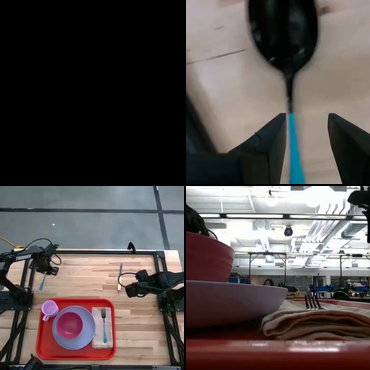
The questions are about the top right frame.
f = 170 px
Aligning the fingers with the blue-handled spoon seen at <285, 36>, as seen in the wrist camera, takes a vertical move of 2 inches up.
